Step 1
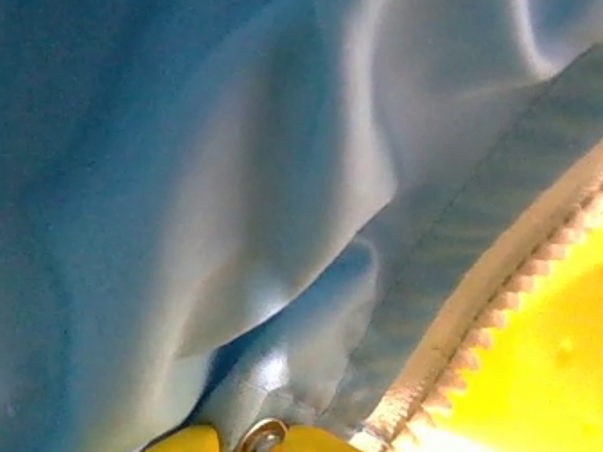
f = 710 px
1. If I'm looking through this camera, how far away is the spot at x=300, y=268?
That's 8.1 cm.
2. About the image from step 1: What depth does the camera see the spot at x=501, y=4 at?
I'd say 7.5 cm.
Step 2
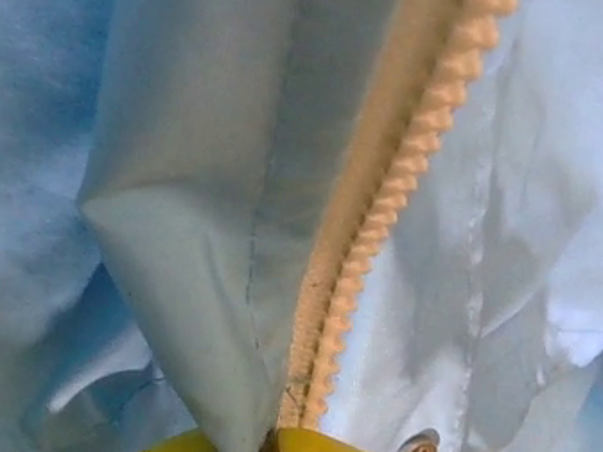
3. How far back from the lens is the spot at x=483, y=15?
It's roughly 7.6 cm from the lens.
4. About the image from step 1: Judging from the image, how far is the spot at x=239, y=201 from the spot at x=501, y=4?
3.4 cm or so.
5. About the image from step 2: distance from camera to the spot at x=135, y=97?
It's roughly 6.9 cm from the lens.
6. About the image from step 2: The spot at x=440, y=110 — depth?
I'd say 8.2 cm.
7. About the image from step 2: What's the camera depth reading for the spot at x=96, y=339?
Maybe 8.7 cm.
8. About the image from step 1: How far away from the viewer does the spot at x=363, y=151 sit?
The camera is 7.5 cm from the spot at x=363, y=151.
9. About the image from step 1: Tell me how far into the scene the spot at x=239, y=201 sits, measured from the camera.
It's roughly 7.5 cm from the lens.
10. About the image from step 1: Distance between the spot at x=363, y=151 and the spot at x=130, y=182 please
roughly 2.4 cm
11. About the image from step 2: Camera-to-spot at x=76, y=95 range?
The depth is 8.0 cm.
